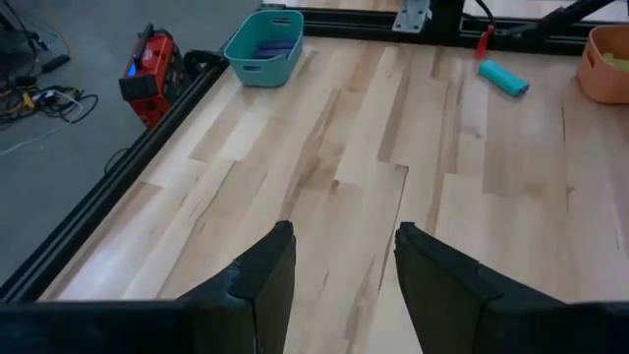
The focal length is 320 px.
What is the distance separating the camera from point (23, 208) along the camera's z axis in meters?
1.590

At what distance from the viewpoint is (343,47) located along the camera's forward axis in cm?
58.8

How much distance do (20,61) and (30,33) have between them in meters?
0.257

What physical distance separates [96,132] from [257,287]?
7.415ft

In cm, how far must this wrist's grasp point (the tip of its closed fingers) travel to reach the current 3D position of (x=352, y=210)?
27.2

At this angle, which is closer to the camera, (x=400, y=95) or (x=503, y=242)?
(x=503, y=242)

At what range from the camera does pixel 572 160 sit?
1.258ft

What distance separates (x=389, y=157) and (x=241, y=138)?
0.219 meters

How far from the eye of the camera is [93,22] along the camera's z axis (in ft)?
9.221

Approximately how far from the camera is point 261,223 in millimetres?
382

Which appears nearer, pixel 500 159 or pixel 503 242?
pixel 503 242

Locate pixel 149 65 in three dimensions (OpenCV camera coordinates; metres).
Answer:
(-0.812, -0.557, 1.532)

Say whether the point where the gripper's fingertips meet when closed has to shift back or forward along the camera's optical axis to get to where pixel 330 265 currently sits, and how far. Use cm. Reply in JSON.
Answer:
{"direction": "forward", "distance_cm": 23.2}

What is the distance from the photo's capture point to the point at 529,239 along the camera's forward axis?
13.05 inches

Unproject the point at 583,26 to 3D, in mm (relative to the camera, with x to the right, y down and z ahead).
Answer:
(429, -248, 508)

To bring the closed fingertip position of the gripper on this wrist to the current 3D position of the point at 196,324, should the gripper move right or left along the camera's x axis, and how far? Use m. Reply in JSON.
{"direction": "left", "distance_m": 0.024}

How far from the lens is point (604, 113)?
1.381ft

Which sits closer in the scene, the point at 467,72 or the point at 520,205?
the point at 520,205

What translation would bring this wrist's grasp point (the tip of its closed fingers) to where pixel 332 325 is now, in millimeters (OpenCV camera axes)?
(5, 121, 195)

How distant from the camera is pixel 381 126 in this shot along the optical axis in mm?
457

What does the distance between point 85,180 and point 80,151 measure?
0.840 feet

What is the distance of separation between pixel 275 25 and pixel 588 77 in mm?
502

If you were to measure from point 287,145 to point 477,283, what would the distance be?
404 mm

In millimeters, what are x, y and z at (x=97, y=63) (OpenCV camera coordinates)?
(-1658, -882, 2379)

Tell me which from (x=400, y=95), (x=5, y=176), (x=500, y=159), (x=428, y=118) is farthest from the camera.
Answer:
(x=5, y=176)

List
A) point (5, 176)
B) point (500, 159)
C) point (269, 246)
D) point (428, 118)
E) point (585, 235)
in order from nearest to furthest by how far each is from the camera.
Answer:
point (269, 246) → point (585, 235) → point (500, 159) → point (428, 118) → point (5, 176)

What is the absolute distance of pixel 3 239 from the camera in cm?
148.8
